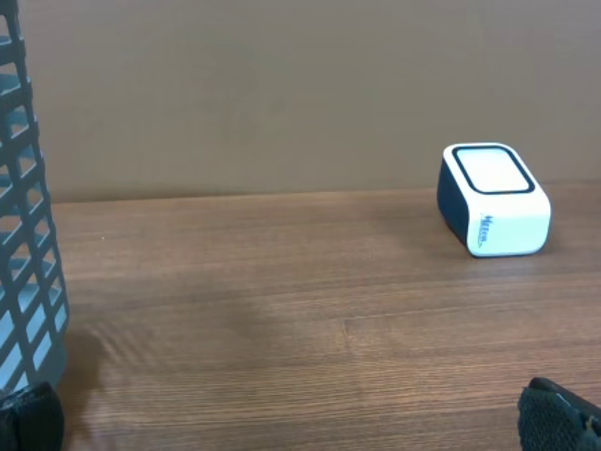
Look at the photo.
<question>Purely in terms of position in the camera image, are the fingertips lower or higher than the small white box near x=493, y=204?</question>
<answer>Lower</answer>
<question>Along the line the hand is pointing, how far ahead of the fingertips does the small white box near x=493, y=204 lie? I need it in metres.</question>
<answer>Roughly 0.353 metres</answer>
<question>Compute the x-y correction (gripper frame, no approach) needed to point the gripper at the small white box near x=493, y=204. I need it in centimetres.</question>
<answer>Right 20.1 centimetres, down 8.7 centimetres</answer>
